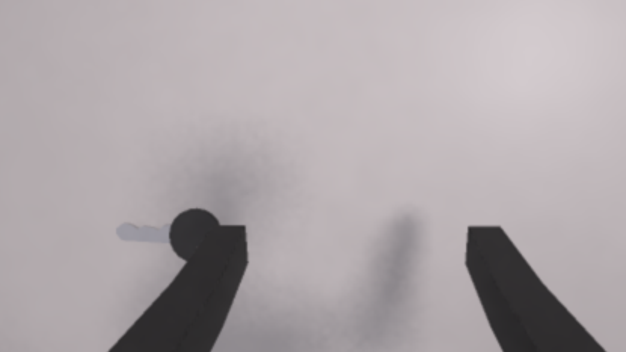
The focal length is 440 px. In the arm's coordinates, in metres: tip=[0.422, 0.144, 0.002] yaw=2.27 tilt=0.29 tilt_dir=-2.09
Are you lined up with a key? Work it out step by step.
Key: pixel (174, 233)
Going straight down, the gripper lands at: (371, 201)
Error right in the picture: about -0.094 m
Error up in the picture: about -0.017 m
Picture right, in the arm's axes = (cos(yaw), sin(yaw)) = (cos(2.27), sin(2.27)) = (-0.644, 0.765)
Picture up, in the arm's axes = (-sin(yaw), cos(yaw)) = (-0.765, -0.644)
Move = error right * picture right + error up * picture up = -0.094 * (-0.644, 0.765) + (-0.017) * (-0.765, -0.644) = (0.074, -0.061) m
Target = tip + move = (0.422, 0.144) + (0.074, -0.061) = (0.496, 0.083) m
Length of the move = sqrt(0.074^2 + (-0.061)^2) = 0.096 m
Lined up (within 0.02 m)? 0.096 >= 0.02, so no
